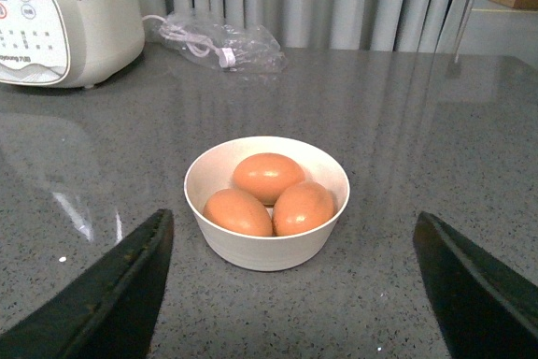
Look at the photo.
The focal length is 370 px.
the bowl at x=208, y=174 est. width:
11.0 centimeters
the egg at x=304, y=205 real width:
4.4 centimeters
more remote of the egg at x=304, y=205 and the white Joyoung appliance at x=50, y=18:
The white Joyoung appliance
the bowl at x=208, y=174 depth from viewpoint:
29.3 centimeters
